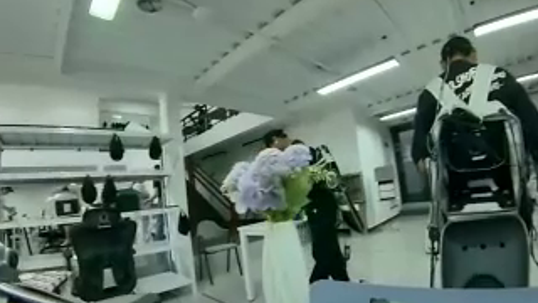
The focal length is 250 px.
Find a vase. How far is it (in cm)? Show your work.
Position in the image: (286, 287)
Endpoints: (263, 285), (308, 285)
Size in the image = 308 - 263 = 45 px
Physical size ≈ 7.1 cm
Depth = focal length × physical size / size in the image = 250 × 7.1 / 45 = 39.4 cm
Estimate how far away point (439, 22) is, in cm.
257.8
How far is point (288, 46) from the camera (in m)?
3.073
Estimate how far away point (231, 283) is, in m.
3.013
